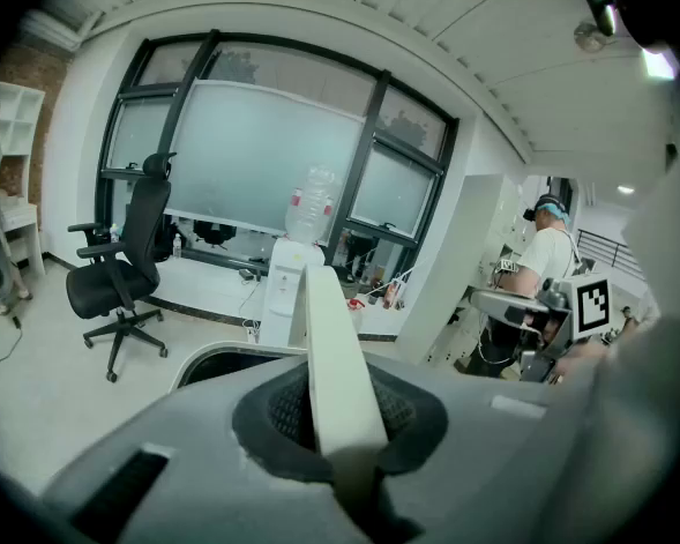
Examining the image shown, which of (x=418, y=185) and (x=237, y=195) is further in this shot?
(x=418, y=185)

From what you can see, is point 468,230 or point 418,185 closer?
point 468,230

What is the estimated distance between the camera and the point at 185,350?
3.070 feet

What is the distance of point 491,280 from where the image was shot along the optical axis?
127.6 centimetres

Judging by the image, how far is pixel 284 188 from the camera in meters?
1.37

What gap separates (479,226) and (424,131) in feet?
3.93

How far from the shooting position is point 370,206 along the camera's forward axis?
1.59 metres

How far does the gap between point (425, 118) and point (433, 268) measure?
162.9 cm

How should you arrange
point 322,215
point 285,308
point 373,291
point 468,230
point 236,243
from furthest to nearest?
1. point 373,291
2. point 236,243
3. point 468,230
4. point 285,308
5. point 322,215

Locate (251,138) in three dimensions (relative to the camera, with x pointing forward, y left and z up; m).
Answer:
(1.128, 0.737, 1.123)

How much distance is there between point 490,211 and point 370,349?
161.9 centimetres

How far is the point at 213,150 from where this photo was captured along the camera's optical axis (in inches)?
42.54

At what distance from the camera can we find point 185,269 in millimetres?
1169

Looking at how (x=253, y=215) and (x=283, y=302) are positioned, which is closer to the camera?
(x=283, y=302)

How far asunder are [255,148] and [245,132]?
179 millimetres

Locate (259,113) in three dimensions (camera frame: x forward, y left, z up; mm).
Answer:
(1057, 668, 1330)

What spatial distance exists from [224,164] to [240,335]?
57.65 inches

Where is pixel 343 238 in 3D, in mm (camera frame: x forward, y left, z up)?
(1654, -34, 324)

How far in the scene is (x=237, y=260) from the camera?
1512 millimetres

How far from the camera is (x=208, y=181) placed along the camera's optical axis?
1.17m

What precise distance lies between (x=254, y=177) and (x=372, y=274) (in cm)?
153.0

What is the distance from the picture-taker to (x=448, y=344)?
4.845 ft

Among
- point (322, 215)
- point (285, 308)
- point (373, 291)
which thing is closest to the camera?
point (322, 215)
